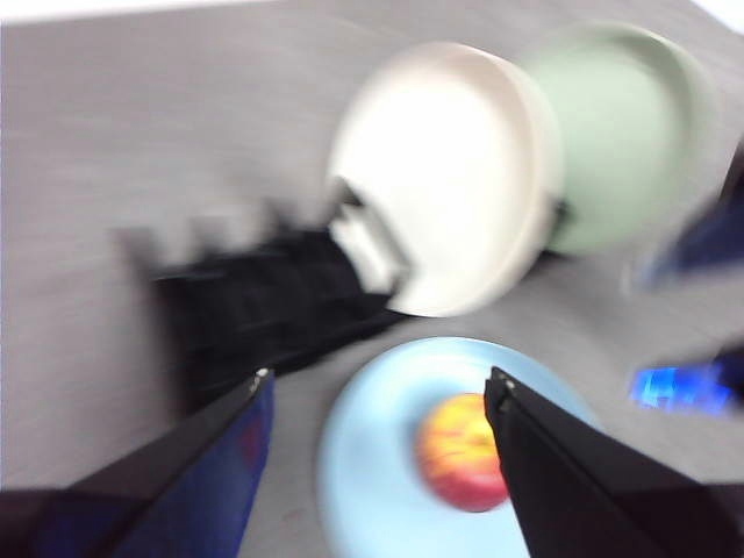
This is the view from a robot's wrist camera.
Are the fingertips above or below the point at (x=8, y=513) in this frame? Above
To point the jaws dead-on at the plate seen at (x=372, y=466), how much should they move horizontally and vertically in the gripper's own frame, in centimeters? Left by 1 cm, down by 18 cm
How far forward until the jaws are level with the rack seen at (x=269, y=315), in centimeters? 26 cm
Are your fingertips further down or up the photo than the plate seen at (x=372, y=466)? Up
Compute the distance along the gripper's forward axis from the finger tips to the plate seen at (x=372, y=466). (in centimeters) 18 cm
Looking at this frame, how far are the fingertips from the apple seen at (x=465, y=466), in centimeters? 5 cm
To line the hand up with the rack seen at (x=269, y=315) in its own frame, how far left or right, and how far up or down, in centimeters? Left by 9 cm, down by 10 cm
